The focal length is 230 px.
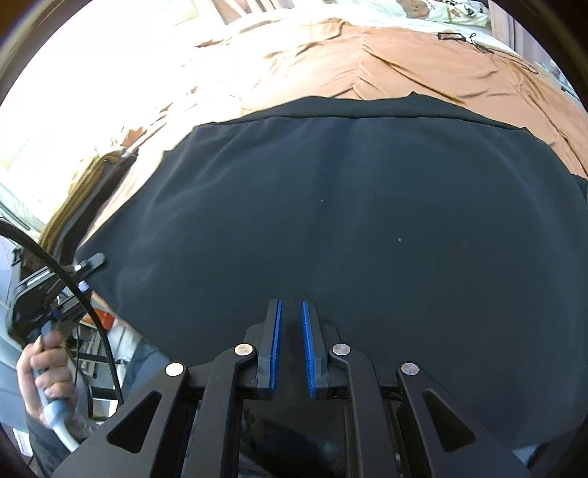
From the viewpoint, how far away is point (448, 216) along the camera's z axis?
12.6cm

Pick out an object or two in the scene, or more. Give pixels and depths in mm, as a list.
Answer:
- black garment (349, 220): 142 mm

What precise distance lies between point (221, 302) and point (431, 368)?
12.8cm

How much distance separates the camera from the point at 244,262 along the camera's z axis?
144mm

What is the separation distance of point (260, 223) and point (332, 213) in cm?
4.9

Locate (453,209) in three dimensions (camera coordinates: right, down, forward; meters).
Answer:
(0.109, -0.026, 0.127)

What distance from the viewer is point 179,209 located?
175mm

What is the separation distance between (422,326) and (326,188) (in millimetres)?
109

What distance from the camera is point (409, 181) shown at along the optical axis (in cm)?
14.4

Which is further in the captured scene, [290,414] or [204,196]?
[204,196]

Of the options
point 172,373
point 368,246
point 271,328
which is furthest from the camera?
point 368,246

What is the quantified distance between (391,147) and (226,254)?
152mm

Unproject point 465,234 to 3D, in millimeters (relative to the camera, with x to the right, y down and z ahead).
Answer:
(111, -9, 118)

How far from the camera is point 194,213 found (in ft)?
0.552

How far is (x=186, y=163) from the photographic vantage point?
0.665 ft

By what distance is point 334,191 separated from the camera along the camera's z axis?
6.05 inches

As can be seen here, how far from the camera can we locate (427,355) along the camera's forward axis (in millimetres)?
98

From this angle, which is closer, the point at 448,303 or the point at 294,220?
the point at 448,303
